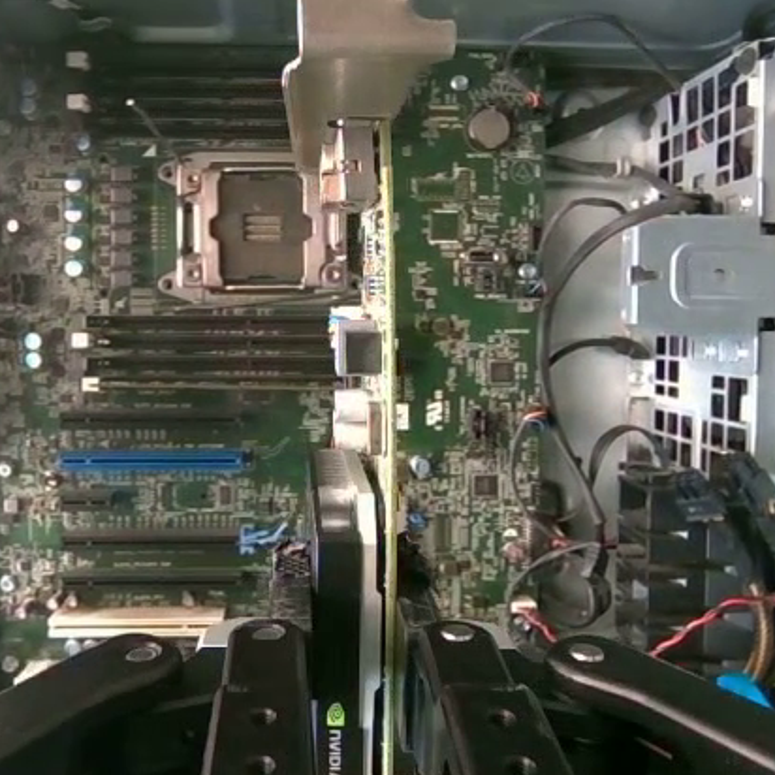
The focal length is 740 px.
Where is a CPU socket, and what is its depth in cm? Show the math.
Location: (256, 237)
Opposite edges: (177, 228), (345, 228)
Size in pixels = 345 - 177 = 168 px
Actual size: about 8.3 cm
Depth = focal length * actual size / size in pixels = 740 * 8.3 / 168 = 36.6 cm
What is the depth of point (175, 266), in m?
0.37
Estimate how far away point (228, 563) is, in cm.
37.6
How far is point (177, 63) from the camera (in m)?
0.36
